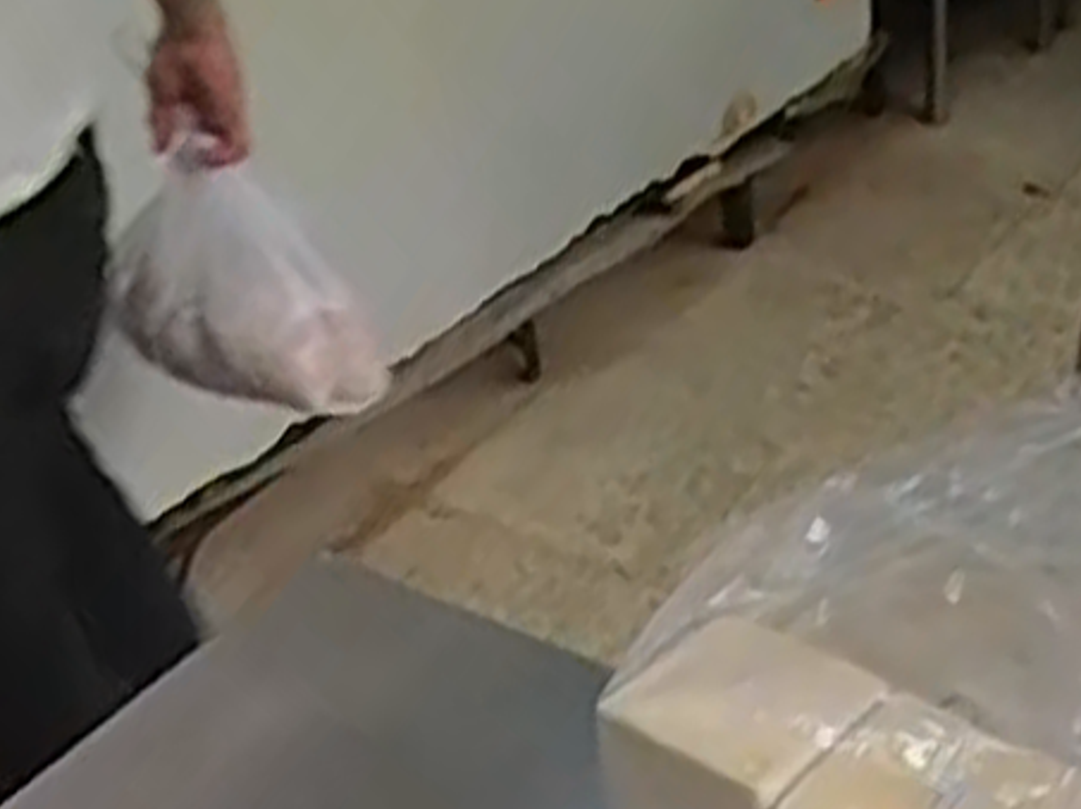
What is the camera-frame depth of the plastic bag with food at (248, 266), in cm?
162.5
